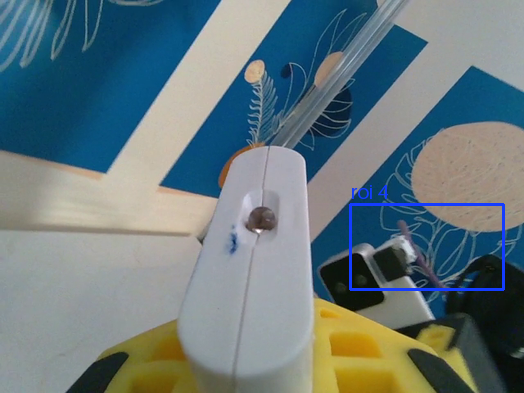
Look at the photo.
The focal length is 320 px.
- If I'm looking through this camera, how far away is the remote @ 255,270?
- 5.5 centimeters.
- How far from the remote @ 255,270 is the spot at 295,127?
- 82.1 centimeters.
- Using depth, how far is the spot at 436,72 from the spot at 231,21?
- 48.0 centimeters.
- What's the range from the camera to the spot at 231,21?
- 54.1 centimeters.
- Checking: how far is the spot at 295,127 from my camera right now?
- 84.8 centimeters.
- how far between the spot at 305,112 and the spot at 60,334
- 69.1 centimeters.
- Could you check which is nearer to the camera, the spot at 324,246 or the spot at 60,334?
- The spot at 60,334.
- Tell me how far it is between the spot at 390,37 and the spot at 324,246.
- 53.6 centimeters.
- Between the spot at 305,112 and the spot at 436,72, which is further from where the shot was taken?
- The spot at 305,112.
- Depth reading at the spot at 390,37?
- 77.6 centimeters.
